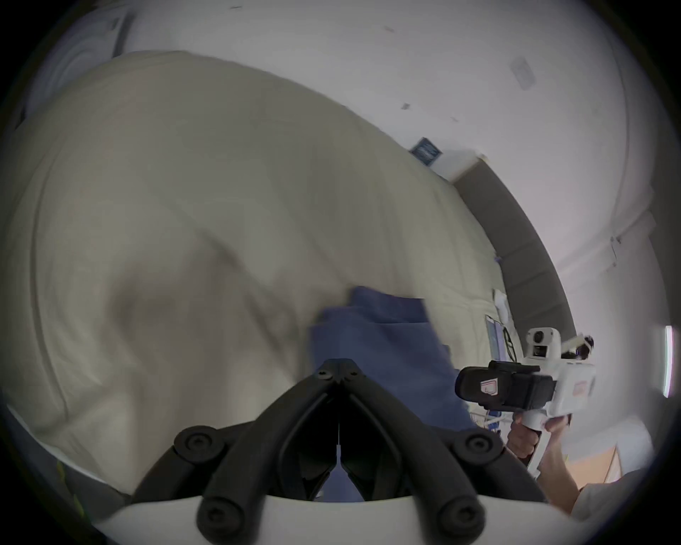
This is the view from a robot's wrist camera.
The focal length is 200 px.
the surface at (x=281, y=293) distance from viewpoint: 16.5 centimeters
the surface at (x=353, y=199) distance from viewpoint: 28.4 centimeters
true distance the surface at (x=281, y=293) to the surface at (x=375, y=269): 12.8 centimeters
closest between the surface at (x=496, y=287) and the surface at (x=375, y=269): the surface at (x=375, y=269)
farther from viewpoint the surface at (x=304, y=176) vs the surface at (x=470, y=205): the surface at (x=470, y=205)
